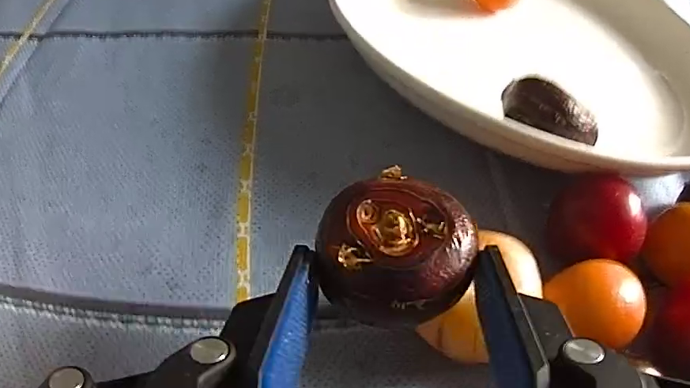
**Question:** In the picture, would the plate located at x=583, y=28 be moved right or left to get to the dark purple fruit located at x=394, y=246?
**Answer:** left

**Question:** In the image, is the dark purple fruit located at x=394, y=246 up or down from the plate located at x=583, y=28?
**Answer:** down

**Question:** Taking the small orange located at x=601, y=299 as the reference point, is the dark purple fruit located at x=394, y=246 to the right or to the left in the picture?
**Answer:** left

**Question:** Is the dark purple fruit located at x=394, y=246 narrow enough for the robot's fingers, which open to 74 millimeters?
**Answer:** Yes

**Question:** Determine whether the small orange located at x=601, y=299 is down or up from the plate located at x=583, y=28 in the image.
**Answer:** down

